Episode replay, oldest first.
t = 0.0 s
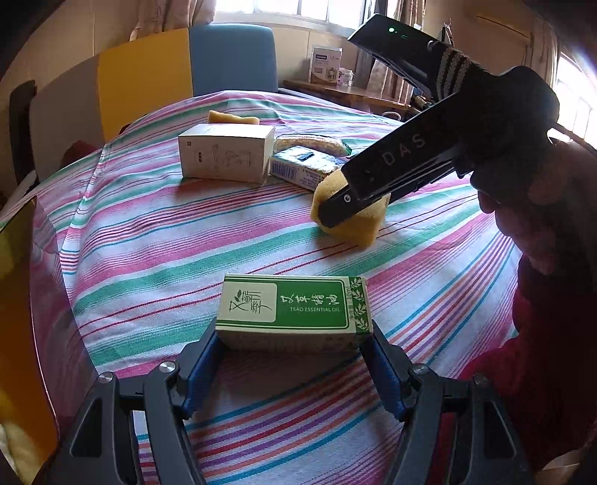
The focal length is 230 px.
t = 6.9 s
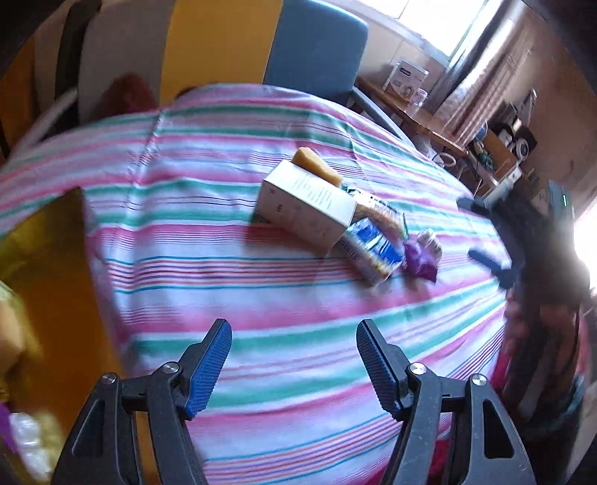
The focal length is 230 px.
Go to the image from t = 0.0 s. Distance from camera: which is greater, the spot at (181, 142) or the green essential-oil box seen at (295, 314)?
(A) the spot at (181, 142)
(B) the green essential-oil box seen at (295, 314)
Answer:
A
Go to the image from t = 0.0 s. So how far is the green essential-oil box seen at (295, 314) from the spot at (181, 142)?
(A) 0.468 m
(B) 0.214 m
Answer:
B
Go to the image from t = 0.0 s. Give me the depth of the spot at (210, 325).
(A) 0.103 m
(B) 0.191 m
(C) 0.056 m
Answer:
A
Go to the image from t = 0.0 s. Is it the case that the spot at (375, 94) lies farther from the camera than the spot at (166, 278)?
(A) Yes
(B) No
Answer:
A
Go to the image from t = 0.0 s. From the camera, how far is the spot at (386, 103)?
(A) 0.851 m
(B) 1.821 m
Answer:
A
